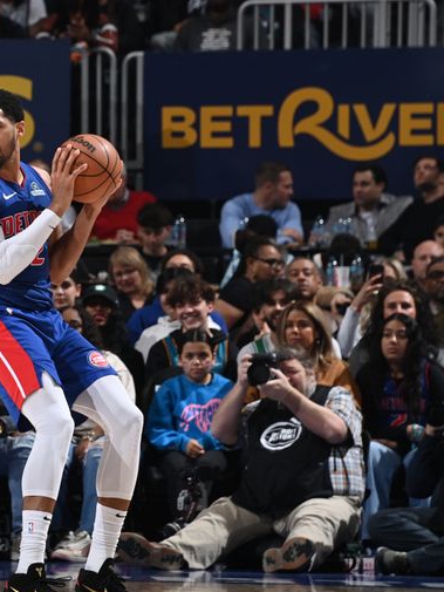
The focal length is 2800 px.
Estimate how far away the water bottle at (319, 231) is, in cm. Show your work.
Edges: (321, 216), (318, 247)
Real size ≈ 25.2 cm
Size in pixels = √((321 − 318)² + (247 − 216)²) = 31 px
Depth = focal length × real size / size in pixels = 2800 × 25.2 / 31 = 2276.1 cm
